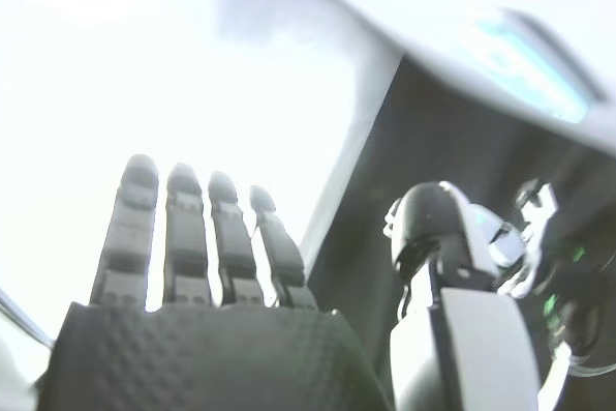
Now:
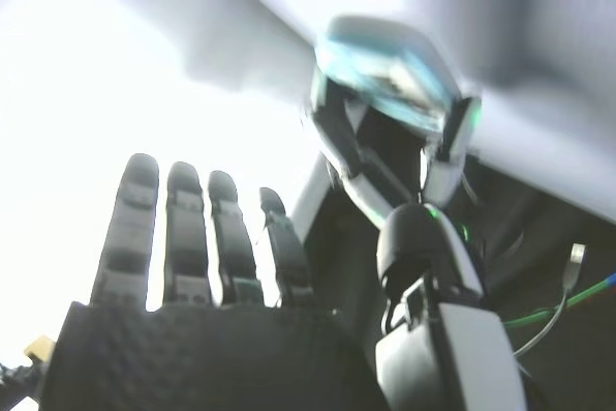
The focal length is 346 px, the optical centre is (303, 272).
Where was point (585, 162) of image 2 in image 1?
out of view
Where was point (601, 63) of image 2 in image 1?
out of view
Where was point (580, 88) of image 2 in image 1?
out of view
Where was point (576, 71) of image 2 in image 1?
out of view
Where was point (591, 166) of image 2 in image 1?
out of view
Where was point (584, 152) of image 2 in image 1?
out of view
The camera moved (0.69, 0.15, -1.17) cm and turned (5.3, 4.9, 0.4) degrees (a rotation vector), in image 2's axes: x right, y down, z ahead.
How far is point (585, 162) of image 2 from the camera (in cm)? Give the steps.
Same point in image 1: out of view, so can't triangulate
Depth ≈ 39.6 cm
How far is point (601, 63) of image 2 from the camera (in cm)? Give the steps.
Same point in image 1: out of view, so can't triangulate
Depth ≈ 20.6 cm
